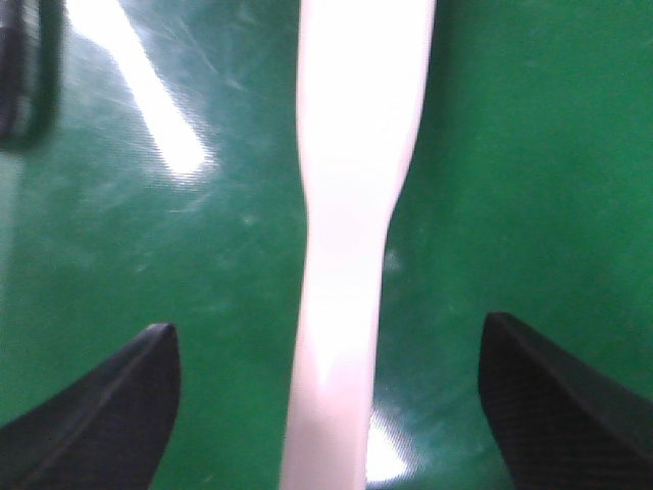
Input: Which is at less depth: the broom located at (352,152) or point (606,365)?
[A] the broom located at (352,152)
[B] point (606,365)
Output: [A]
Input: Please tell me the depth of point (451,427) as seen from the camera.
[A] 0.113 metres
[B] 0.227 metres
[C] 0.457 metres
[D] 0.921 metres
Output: [B]
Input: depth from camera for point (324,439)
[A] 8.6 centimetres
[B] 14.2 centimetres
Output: [B]
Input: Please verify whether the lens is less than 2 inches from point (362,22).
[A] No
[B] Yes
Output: [A]
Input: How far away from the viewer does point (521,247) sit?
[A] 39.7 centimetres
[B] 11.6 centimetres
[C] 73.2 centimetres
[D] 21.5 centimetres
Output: [D]
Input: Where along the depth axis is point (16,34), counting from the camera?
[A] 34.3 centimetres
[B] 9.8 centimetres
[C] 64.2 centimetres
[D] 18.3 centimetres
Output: [D]
